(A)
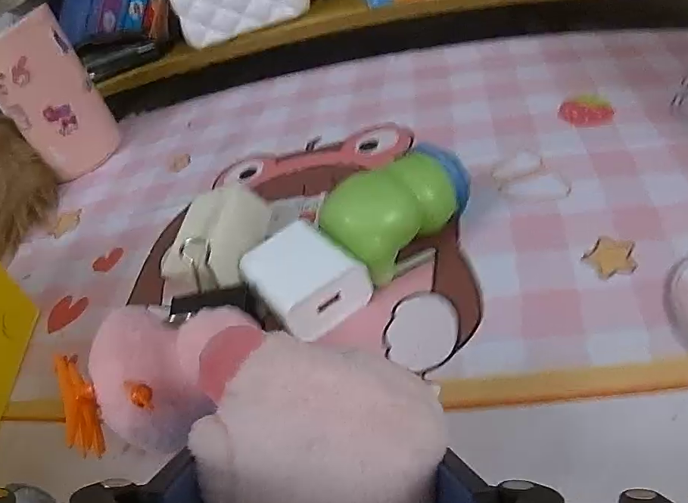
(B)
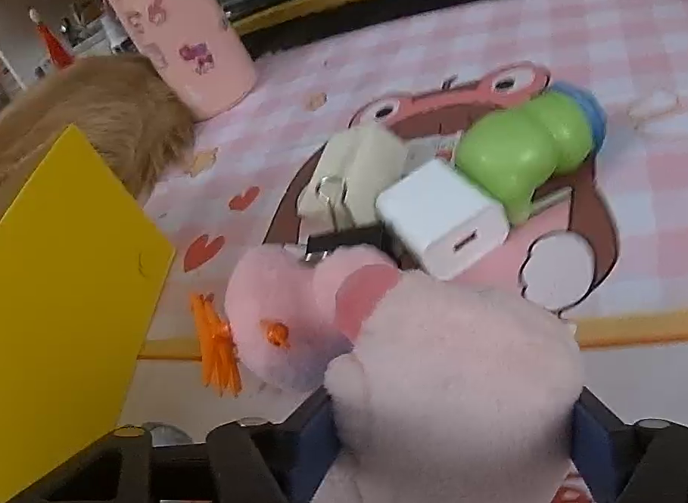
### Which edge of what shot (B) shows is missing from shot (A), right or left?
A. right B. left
B. left

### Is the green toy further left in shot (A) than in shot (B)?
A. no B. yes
B. yes

